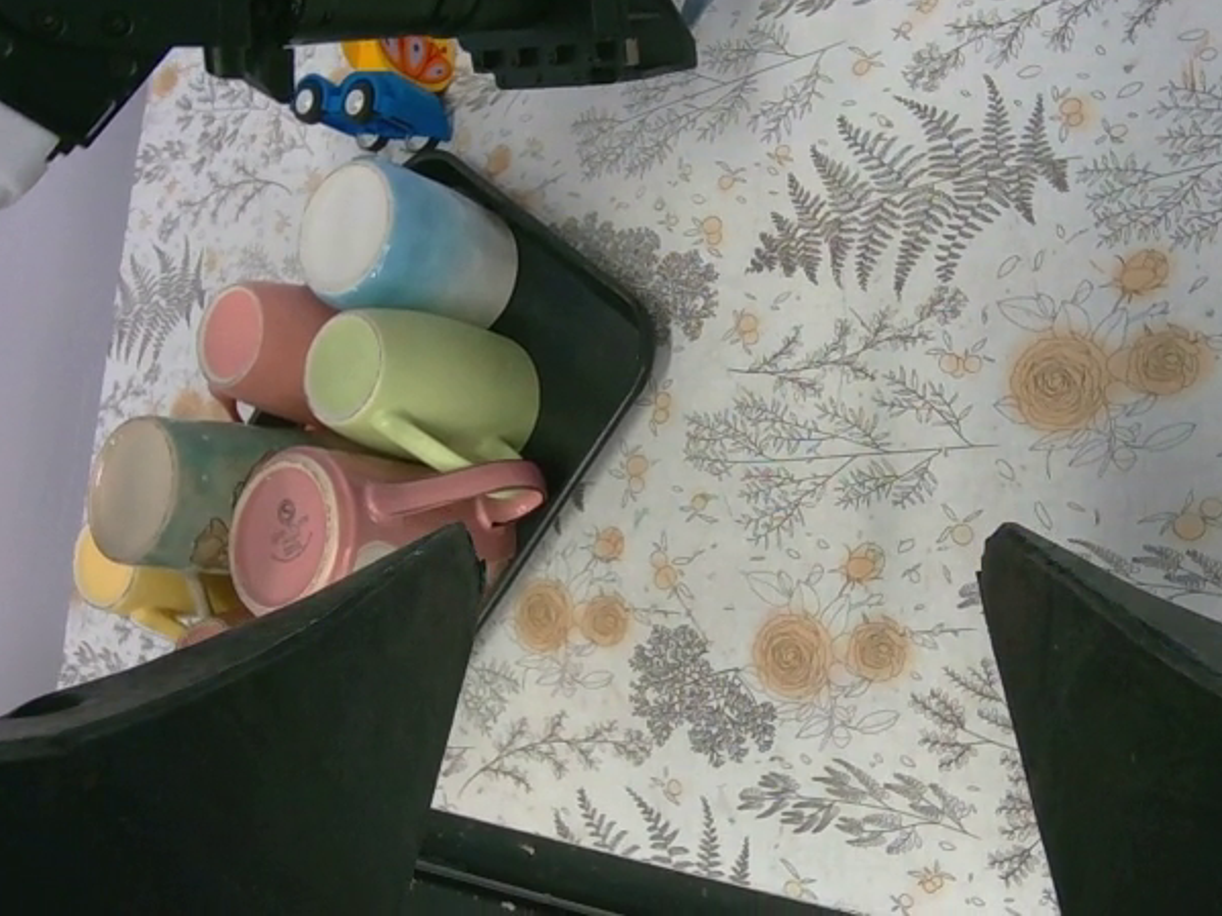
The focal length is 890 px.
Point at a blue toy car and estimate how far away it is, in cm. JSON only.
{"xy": [378, 109], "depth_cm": 51.9}
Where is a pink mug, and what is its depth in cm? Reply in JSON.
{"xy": [337, 506], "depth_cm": 39.6}
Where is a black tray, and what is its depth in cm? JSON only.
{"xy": [576, 323], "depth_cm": 49.6}
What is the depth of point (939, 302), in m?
0.41
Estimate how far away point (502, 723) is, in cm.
48.3
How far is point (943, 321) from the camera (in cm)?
40.4
